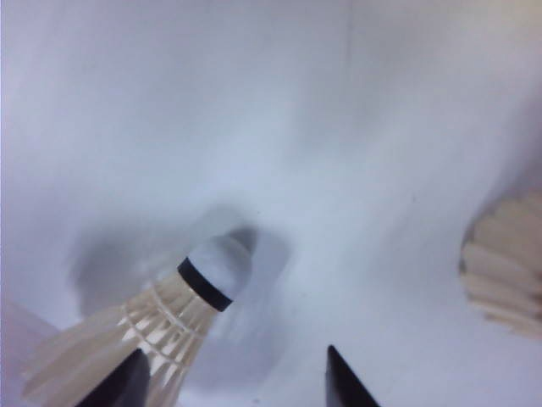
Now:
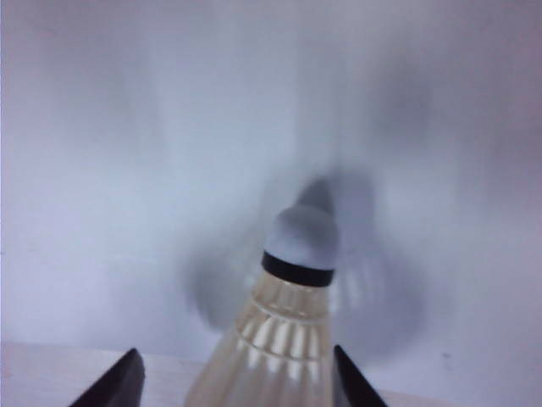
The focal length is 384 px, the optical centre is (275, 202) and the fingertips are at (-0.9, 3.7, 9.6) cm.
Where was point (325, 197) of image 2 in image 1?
[251, 241]
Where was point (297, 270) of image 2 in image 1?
[211, 290]
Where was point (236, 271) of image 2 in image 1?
[137, 271]
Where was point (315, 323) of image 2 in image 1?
[195, 336]
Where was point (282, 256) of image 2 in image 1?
[208, 276]
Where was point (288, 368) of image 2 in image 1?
[154, 358]
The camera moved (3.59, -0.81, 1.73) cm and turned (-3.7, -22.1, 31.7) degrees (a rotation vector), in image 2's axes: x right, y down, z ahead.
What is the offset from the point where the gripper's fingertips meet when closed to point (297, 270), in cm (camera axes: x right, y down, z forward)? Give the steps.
Same point in image 1: (211, 290)
Lens distortion: small
Without the rotation = (211, 290) rotated by (3.7, 22.1, -31.7) degrees = (404, 247)
Disparity in x = 404 − 297 = 107 px
Pixels from centre = 404 − 275 = 129 px
Depth = (focal length × move right − pixels from centre × move ahead) / disparity = (384 × 3.59 − 129 × 1.73) / 107 = (1378.56 − 223.17) / 107 = 1155.39 / 107 = 10.8 cm
Right of the camera = (x − centre x) × depth / focal length = (297 − 275) × 10.8 / 384 = 0.6 cm
Down from the camera = (y − centre y) × depth / focal length = (270 − 202) × 10.8 / 384 = 1.9 cm
Offset = (right, down, depth) − fingertips = (0.6, 1.9, 10.8) − (-0.9, 3.7, 9.6) = (1.5, -1.8, 1.2) cm
Is that point where the fingertips would close? no
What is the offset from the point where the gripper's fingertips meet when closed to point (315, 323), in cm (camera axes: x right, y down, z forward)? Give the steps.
Same point in image 1: (195, 336)
Lens distortion: small
Without the rotation = (195, 336) rotated by (3.7, 22.1, -31.7) degrees = (415, 295)
Disparity in x = 415 − 315 = 100 px
Pixels from centre = 415 − 275 = 140 px
Depth = (focal length × move right − pixels from centre × move ahead) / disparity = (384 × 3.59 − 140 × 1.73) / 100 = (1378.56 − 242.2) / 100 = 1136.36 / 100 = 11.4 cm
Right of the camera = (x − centre x) × depth / focal length = (315 − 275) × 11.4 / 384 = 1.2 cm
Down from the camera = (y − centre y) × depth / focal length = (323 − 202) × 11.4 / 384 = 3.6 cm
Offset = (right, down, depth) − fingertips = (1.2, 3.6, 11.4) − (-0.9, 3.7, 9.6) = (2.1, -0.1, 1.8) cm
Is that point where the fingertips would close? no
